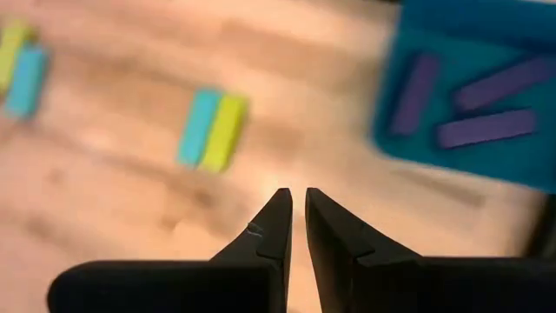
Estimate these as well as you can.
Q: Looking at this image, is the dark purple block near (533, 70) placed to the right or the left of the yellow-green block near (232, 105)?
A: right
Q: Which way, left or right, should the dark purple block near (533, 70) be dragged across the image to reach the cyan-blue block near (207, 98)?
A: left
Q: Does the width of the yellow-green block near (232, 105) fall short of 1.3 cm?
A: no
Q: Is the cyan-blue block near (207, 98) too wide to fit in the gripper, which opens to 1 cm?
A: yes
